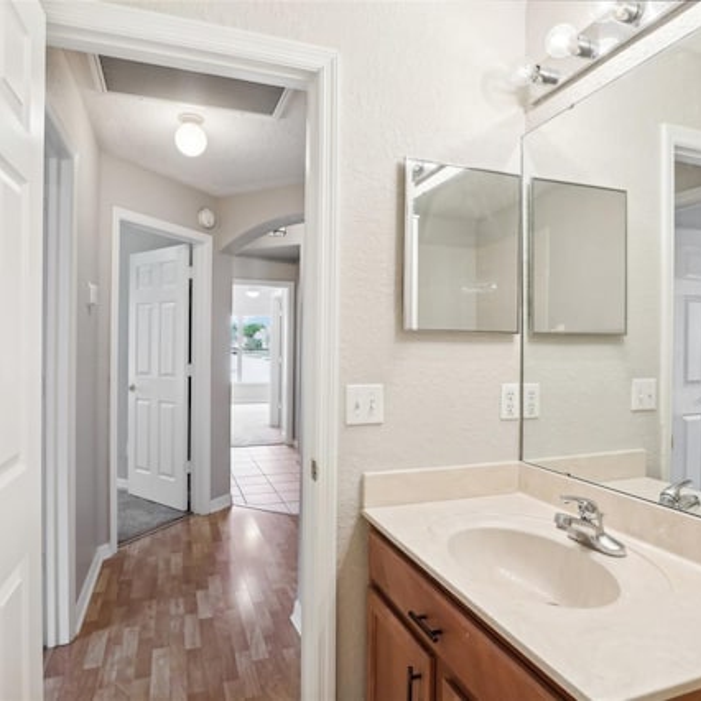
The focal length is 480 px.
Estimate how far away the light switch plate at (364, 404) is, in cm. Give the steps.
Edge pixels: (365, 383), (365, 425)
Actual size ~ 12.4 cm
Size in pixels = 425 - 383 = 42 px
Distance = focal length * actual size / size in pixels = 480 * 12.4 / 42 = 141.7 cm
